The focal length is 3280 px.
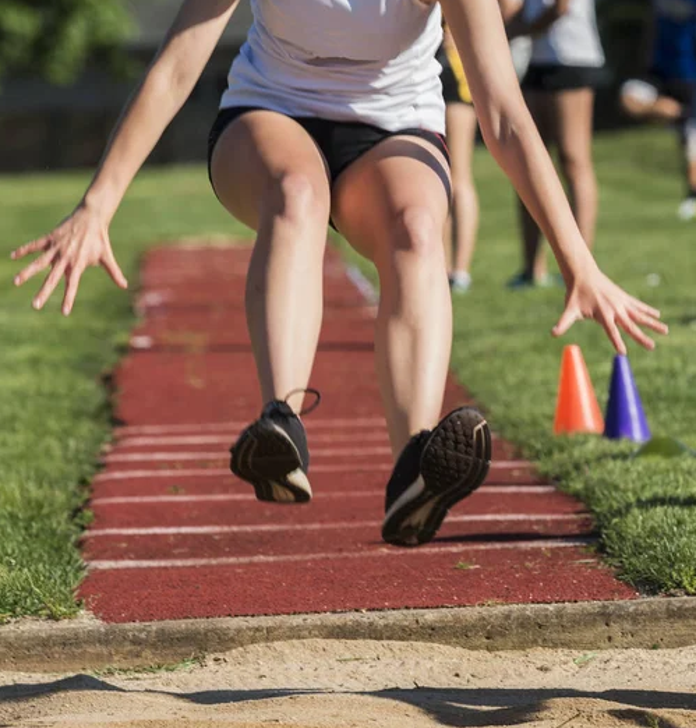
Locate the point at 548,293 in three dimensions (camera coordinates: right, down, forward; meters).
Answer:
(1.43, -0.50, 23.41)

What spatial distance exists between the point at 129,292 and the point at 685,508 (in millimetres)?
16494

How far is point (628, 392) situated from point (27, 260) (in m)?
21.2

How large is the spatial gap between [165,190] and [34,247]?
58808 millimetres

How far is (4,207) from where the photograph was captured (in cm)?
5852

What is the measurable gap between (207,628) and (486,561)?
1.56 meters

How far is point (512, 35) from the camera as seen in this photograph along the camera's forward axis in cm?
2169

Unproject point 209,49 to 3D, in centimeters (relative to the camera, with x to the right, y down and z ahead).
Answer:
(-39, -89, 927)

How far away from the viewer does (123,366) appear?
19.3 metres

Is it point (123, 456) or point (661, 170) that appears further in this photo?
point (661, 170)

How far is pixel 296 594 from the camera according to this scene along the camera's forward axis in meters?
9.94

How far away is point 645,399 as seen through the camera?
15.7 metres

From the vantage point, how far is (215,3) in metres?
9.14

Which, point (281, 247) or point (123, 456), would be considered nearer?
point (281, 247)

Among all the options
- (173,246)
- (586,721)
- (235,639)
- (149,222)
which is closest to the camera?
(586,721)

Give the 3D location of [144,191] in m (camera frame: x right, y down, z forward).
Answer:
(-4.09, -3.46, 65.93)

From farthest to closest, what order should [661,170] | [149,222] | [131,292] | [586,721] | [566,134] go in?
[661,170] → [149,222] → [131,292] → [566,134] → [586,721]

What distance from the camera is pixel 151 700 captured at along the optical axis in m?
8.40

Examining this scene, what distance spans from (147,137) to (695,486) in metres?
3.47

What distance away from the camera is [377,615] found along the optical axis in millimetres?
9327

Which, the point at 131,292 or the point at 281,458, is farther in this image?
the point at 131,292

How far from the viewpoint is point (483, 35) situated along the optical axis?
896 centimetres

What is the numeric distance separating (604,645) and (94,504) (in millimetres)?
3589
